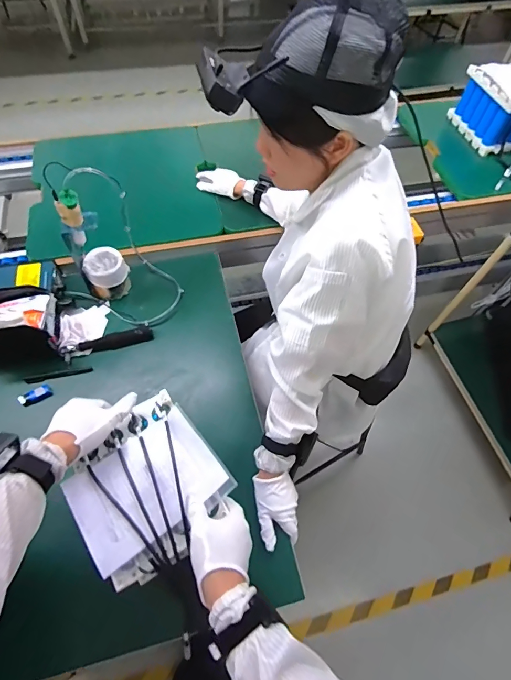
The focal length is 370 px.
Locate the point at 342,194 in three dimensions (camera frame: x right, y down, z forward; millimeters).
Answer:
(132, -222, 567)

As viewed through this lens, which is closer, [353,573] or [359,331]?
[359,331]

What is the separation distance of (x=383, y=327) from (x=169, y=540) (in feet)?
1.588

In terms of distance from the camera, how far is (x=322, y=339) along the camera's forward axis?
602 mm

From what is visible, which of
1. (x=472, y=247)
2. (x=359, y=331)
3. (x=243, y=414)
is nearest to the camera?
(x=359, y=331)

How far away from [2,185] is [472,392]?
1993mm

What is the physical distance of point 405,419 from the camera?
1.753 metres

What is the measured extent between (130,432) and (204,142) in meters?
1.047

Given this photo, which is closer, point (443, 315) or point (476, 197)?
point (476, 197)

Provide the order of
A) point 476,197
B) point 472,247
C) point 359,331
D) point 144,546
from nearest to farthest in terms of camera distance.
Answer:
point 144,546
point 359,331
point 476,197
point 472,247

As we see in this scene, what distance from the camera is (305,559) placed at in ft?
5.350

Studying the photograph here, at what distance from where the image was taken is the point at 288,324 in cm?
60.7

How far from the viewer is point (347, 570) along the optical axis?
5.272 ft

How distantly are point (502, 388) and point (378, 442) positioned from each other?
57.5 cm

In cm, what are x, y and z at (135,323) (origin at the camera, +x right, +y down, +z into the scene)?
(-28.7, -3.9, 89.2)

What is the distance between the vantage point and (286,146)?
0.552m

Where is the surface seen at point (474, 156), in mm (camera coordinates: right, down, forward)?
(703, -590, 1201)

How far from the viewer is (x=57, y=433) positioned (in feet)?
1.736

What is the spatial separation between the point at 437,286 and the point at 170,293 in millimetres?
1116

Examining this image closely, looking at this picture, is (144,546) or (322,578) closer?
(144,546)

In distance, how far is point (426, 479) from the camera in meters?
1.642

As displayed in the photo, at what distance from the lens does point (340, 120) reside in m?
0.512

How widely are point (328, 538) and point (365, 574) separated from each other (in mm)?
201
